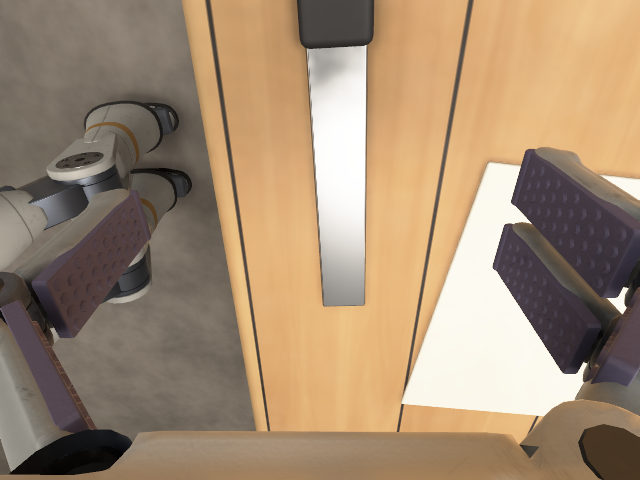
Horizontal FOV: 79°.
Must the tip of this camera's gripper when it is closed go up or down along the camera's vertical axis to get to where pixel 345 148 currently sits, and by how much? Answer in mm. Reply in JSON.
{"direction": "up", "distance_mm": 41}

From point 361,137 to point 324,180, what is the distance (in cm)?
3.2

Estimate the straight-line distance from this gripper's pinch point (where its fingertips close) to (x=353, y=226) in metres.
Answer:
0.110

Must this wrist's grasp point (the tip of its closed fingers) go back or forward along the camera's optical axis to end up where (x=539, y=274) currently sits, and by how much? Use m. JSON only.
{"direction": "back", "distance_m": 0.019}

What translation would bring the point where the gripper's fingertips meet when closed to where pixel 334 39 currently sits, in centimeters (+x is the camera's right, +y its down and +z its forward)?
(0.5, -8.3, 4.8)

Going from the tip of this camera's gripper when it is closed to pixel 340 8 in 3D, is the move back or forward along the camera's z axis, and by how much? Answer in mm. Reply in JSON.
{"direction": "forward", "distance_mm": 41}

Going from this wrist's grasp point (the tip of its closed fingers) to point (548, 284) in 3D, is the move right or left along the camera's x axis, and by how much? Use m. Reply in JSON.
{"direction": "right", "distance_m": 0.061}

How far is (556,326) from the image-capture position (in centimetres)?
10.2

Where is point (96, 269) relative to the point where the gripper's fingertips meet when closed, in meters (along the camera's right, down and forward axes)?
(-0.061, 0.017, -0.027)

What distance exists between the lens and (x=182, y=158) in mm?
1006

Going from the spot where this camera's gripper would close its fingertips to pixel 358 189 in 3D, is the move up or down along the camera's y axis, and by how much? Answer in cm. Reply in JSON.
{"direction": "up", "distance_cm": 2.0}

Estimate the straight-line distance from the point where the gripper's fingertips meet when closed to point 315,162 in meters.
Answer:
0.093

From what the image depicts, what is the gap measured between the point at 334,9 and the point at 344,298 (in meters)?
0.173

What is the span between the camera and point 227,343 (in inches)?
54.20

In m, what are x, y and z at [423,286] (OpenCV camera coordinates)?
(0.071, 0.032, 0.266)

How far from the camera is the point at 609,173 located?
0.220m

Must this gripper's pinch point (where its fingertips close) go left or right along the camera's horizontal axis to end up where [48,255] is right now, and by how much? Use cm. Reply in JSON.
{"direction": "left", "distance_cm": 6.7}

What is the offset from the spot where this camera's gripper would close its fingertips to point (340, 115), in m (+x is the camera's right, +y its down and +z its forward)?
(0.009, -0.056, 0.072)

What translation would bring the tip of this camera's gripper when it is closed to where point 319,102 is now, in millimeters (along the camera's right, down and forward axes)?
(-2, -61, 69)

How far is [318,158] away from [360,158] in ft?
0.076
